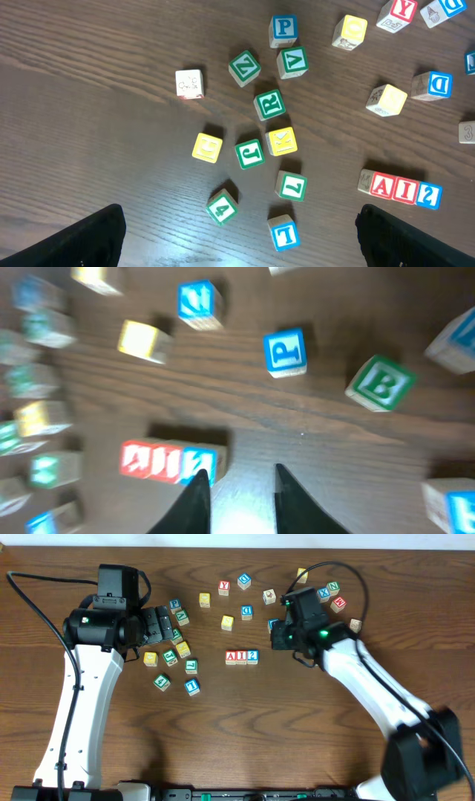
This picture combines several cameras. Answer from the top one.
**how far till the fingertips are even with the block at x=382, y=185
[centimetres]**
About 16.8 cm

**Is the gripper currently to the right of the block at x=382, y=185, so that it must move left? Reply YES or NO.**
NO

